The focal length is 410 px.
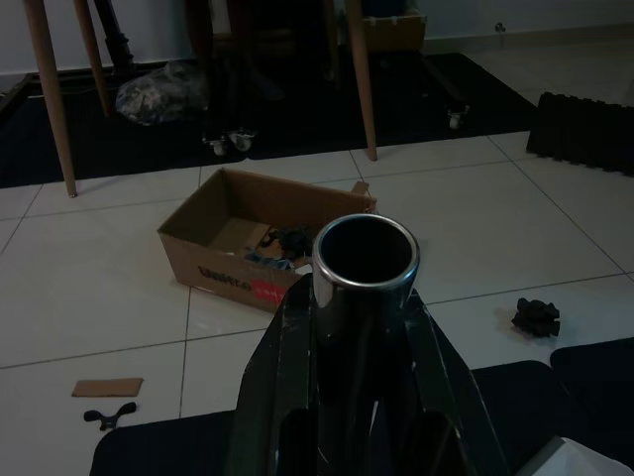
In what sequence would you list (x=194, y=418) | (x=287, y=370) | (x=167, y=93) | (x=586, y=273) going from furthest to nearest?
(x=167, y=93)
(x=586, y=273)
(x=194, y=418)
(x=287, y=370)

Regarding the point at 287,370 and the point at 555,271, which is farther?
the point at 555,271

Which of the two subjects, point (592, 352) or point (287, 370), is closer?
point (287, 370)

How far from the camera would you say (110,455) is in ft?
2.38

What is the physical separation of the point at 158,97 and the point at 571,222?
153.9cm

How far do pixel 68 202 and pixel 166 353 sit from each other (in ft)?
2.38

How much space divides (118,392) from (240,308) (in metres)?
0.30

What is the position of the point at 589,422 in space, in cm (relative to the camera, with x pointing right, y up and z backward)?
(50.4, -34.5, -74.3)

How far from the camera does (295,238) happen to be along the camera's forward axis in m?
1.03

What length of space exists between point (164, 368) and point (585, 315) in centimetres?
94.5

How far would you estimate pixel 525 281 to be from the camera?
0.99 meters

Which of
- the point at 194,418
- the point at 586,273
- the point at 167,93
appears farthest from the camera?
the point at 167,93

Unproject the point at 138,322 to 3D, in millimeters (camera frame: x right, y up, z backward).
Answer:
(-424, -199, -936)

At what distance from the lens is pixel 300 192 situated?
1.03 meters

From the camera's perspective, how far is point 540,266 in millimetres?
1025

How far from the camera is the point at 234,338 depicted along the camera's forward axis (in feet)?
2.94

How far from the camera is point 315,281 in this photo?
0.237ft

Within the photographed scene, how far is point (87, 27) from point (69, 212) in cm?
71.2

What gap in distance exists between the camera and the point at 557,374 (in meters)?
0.81

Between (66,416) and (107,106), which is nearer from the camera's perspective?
(66,416)

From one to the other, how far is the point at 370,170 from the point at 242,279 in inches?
26.94

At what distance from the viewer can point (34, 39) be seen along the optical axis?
1.06 m

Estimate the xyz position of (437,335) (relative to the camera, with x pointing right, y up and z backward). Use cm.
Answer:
(2.2, -1.9, -7.6)
